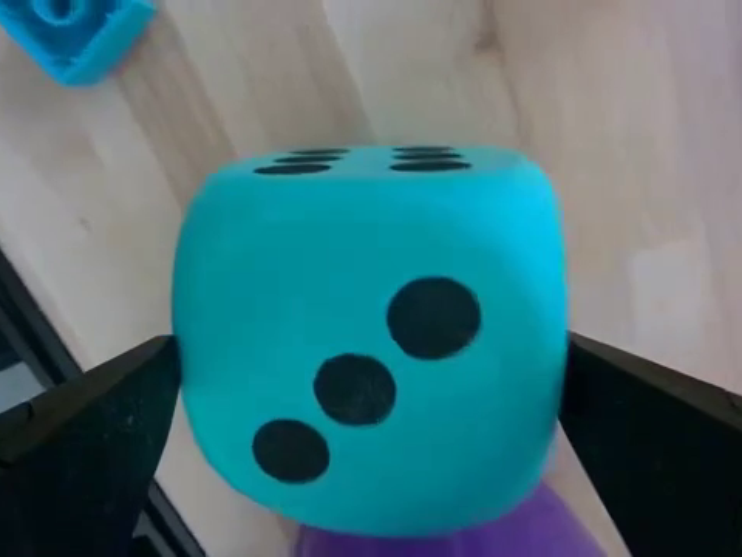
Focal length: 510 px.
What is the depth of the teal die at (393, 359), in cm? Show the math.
Real size ≈ 7.4 cm
Edge pixels: (182, 385), (567, 338)
Size in pixels = √((567 - 182)² + (385 - 338)²) = 388 px
Distance from the camera = focal length · real size / size in pixels = 510 · 7.4 / 388 = 9.7 cm
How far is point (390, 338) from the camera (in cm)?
9.0
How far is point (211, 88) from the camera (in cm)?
15.9
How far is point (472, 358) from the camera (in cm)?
9.0
